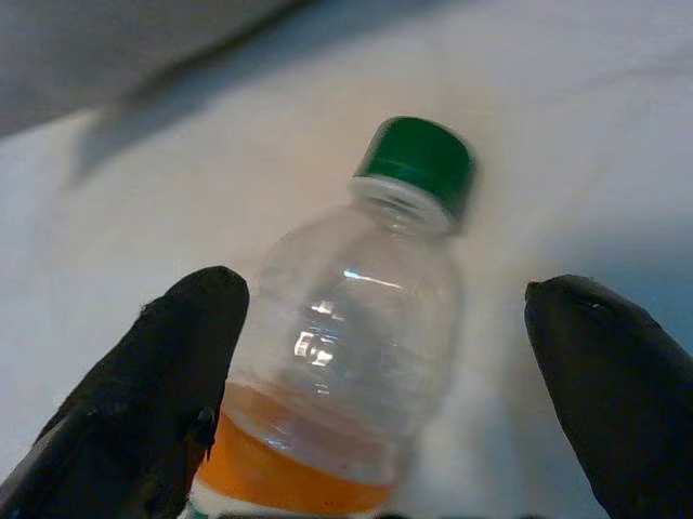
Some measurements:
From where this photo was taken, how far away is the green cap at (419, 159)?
12.0 cm
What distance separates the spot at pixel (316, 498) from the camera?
11.4 cm
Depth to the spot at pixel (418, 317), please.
12.7 cm
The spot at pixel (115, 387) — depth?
6.1 cm
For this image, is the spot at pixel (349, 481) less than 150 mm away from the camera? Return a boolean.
true
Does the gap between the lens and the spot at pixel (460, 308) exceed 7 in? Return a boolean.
false
